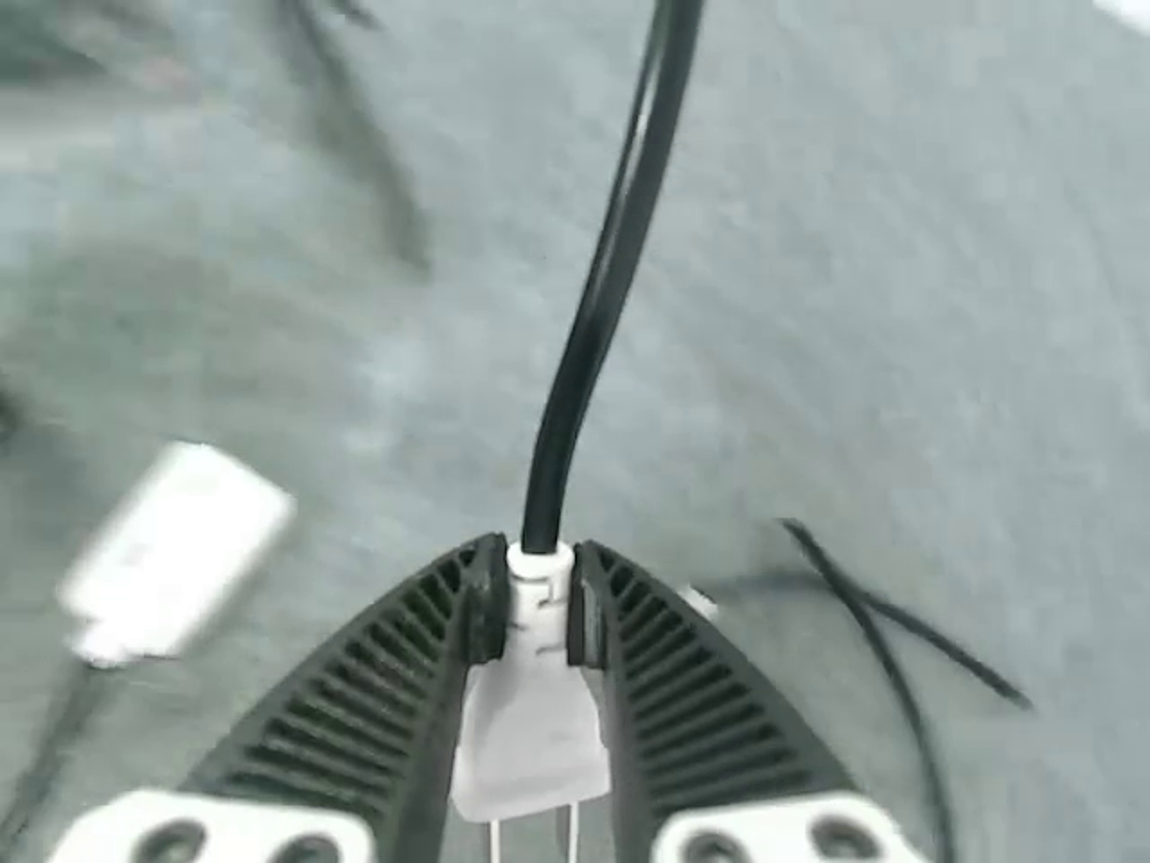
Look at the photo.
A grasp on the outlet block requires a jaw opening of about 3.9 cm.
